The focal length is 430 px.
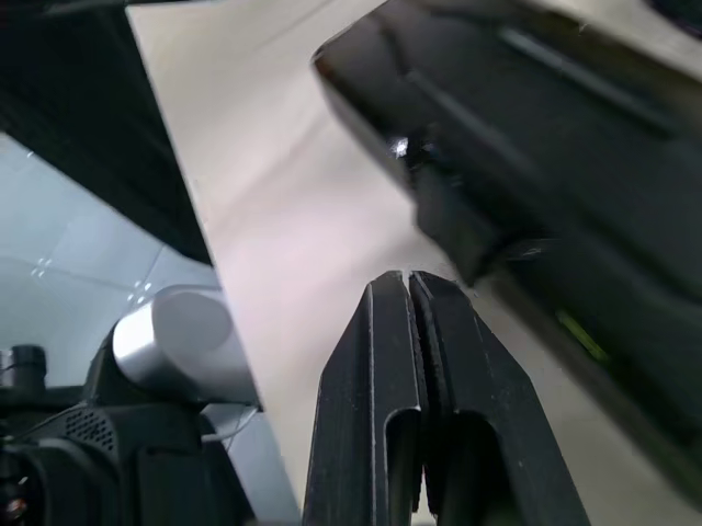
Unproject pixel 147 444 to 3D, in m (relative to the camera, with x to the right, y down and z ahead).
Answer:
(-0.123, 0.113, 0.267)

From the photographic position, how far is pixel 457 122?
11.5 centimetres

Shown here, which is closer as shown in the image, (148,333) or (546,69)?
(546,69)

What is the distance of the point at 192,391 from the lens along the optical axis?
0.33 metres

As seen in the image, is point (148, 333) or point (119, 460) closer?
point (119, 460)

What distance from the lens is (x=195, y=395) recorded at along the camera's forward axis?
0.33 metres

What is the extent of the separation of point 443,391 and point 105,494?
0.799ft

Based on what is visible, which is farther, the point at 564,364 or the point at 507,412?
the point at 564,364

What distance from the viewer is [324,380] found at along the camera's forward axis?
0.211ft

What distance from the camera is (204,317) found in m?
0.36

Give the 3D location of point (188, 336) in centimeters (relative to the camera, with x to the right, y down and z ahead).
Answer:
(-12.4, 5.9, 34.0)

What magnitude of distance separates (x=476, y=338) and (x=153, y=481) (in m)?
0.26

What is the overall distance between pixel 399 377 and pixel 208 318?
0.32 m

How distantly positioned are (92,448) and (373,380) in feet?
0.83

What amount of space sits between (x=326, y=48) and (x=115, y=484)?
0.24m

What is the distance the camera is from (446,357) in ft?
0.21

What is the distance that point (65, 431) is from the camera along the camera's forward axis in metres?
0.26

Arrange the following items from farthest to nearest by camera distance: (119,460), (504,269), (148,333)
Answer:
(148,333), (119,460), (504,269)

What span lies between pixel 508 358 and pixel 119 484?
0.823 feet

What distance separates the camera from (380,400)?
0.06 meters

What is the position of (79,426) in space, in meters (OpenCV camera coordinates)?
(-0.160, 0.099, 0.257)

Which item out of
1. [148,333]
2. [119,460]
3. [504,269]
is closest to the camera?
[504,269]

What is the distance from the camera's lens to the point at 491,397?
0.199 ft
